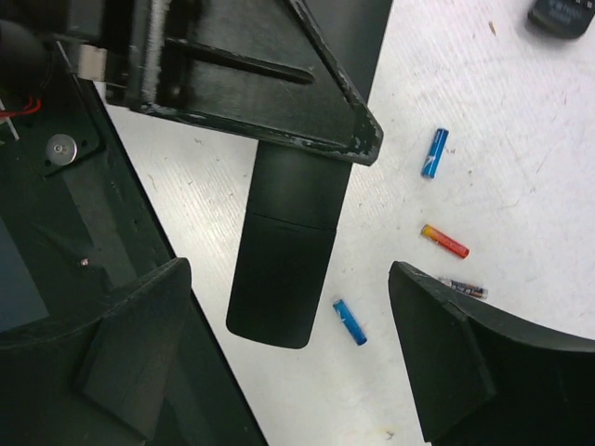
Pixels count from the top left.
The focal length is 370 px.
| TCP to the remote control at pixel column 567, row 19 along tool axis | 0.230 meters. |
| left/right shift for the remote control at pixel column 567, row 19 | 0.221 meters right. |
